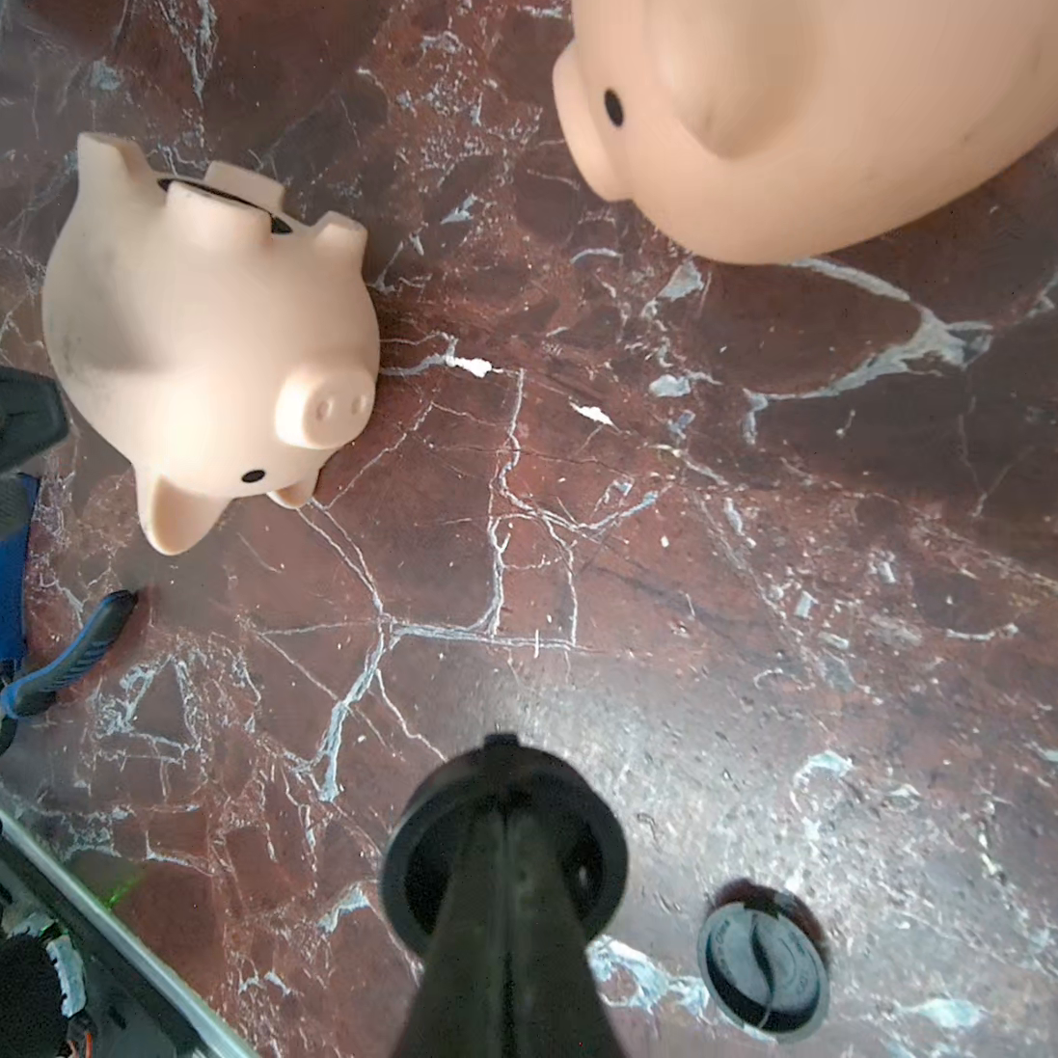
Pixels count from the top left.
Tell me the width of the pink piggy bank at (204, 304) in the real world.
0.11 m

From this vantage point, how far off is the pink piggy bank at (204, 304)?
0.19 m

